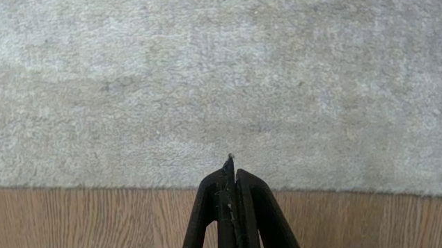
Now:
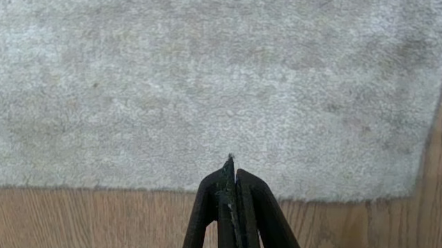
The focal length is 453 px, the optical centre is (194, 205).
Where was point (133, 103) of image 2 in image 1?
[337, 102]
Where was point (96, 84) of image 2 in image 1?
[301, 83]
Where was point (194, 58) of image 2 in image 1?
[407, 56]
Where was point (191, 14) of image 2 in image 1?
[412, 11]
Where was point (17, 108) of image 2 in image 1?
[215, 108]
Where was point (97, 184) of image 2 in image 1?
[286, 185]
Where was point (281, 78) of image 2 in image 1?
out of view
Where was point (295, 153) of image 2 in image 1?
out of view
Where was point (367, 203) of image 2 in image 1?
out of view
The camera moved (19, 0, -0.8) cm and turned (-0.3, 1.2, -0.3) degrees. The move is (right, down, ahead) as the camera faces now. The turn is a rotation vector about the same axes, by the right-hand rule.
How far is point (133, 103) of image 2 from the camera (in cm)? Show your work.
Match in image 1: (337, 102)
Lens distortion: small
Without the rotation = (337, 102) rotated by (0.3, -1.2, 0.3) degrees = (327, 101)
Parallax in x = 327 - 133 = 194 px
Pixels from centre = 327 - 194 = 133 px
Depth = (focal length * move right - pixels from centre * move ahead) / parallax = (453 * 19 - 133 * (-0.8)) / 194 = (8607 - (-106.4)) / 194 = 8713.4 / 194 = 44.9 cm
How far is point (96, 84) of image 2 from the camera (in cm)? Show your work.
Match in image 1: (301, 83)
Lens distortion: small
Without the rotation = (301, 83) rotated by (0.3, -1.2, 0.3) degrees = (292, 82)
Parallax in x = 292 - 96 = 196 px
Pixels from centre = 292 - 194 = 98 px
Depth = (focal length * move right - pixels from centre * move ahead) / parallax = (453 * 19 - 98 * (-0.8)) / 196 = (8607 - (-78.4)) / 196 = 8685.4 / 196 = 44.3 cm
